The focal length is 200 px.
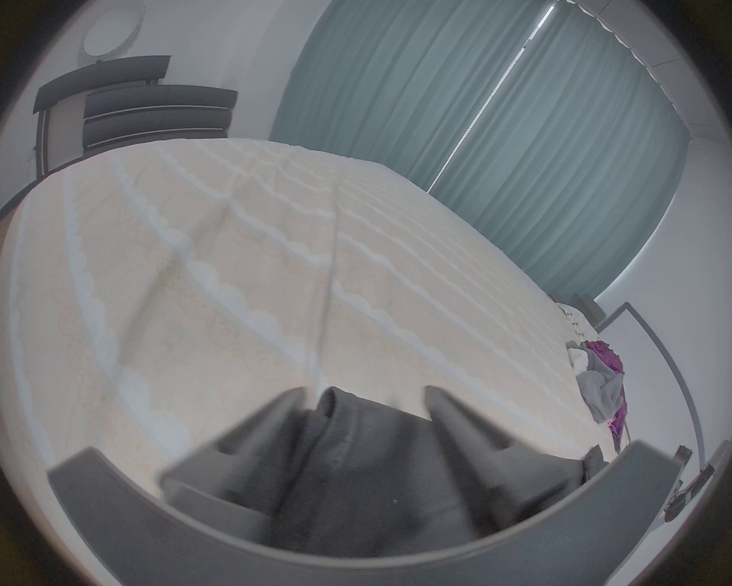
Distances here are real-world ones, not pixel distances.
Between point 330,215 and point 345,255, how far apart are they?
82 mm

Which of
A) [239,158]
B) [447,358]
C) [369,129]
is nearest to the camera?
[447,358]

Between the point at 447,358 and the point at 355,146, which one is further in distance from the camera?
the point at 355,146

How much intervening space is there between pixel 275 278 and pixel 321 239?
0.081 m

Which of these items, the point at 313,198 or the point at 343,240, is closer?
the point at 343,240

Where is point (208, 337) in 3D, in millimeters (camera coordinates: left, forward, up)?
(87, 91, -25)

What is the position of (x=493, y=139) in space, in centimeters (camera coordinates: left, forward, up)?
(-87.7, 98.1, 104.7)

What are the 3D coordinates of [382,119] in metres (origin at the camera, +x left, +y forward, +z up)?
(-0.134, 1.196, 1.312)

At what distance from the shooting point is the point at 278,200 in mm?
223

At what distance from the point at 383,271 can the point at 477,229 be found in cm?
143.0

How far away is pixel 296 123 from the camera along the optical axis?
1.423 meters

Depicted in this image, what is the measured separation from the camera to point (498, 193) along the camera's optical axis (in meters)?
1.139

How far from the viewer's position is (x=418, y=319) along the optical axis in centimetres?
19.2

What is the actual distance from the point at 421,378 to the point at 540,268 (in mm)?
1746

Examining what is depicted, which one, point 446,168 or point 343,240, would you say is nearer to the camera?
point 343,240

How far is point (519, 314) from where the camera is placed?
38.0 cm

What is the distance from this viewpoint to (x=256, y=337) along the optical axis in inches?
4.17

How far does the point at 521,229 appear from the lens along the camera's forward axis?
1.176 meters

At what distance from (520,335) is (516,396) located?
17.3cm

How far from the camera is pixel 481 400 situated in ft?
0.509

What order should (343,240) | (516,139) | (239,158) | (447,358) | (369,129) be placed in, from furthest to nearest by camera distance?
1. (369,129)
2. (516,139)
3. (239,158)
4. (343,240)
5. (447,358)

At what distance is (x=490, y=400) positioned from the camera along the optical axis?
16.0cm

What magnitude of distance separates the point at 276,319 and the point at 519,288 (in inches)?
29.35
